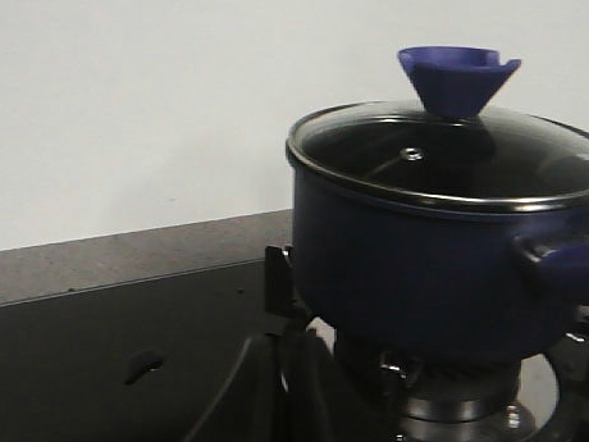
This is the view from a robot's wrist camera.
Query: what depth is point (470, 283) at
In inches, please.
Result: ~11.0in.
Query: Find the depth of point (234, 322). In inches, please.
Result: ~17.3in.
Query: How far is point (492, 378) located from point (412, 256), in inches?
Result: ~3.8in.
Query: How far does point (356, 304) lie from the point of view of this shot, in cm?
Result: ~30.8cm.
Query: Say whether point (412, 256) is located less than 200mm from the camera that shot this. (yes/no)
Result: No.
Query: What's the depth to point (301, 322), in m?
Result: ~0.426m.
